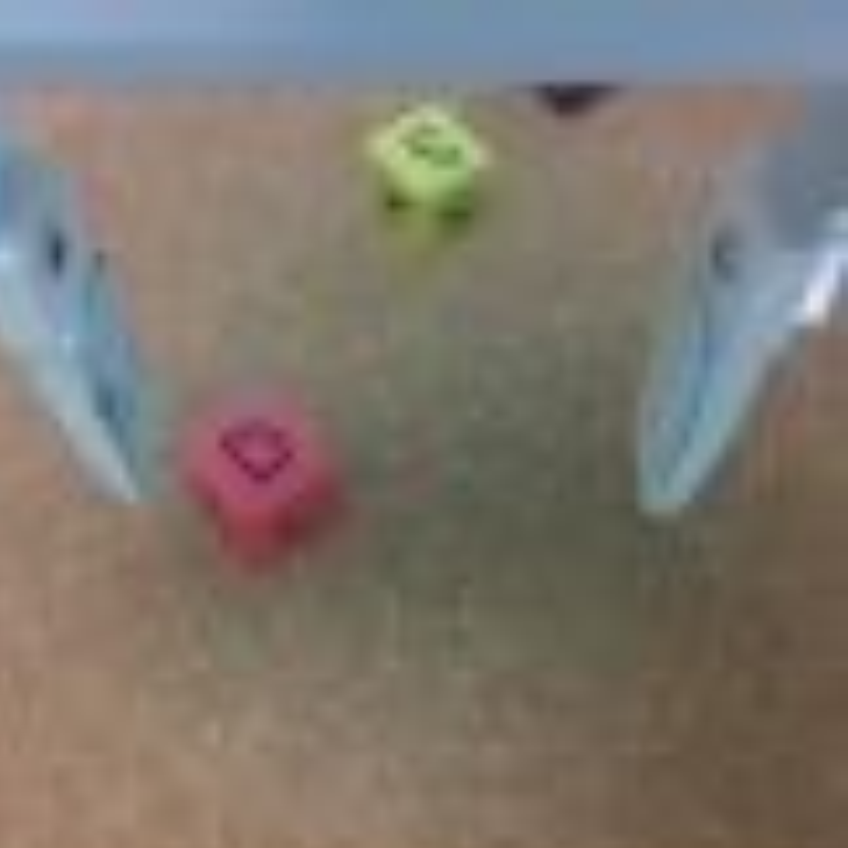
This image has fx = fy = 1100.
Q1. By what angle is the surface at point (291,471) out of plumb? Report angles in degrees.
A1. 90°

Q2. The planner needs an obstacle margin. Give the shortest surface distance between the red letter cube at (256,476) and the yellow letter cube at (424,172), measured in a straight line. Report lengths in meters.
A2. 0.098m

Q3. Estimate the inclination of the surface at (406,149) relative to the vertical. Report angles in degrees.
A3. 86°

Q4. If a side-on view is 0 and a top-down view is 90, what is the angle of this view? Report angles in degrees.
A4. 58°

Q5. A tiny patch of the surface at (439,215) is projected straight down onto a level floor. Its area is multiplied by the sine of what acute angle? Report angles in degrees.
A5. 0°

